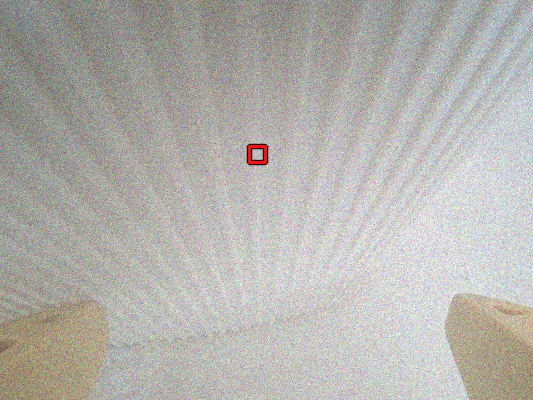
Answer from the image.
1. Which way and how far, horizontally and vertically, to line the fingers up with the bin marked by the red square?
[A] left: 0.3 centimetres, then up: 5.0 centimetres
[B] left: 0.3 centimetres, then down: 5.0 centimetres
[A]
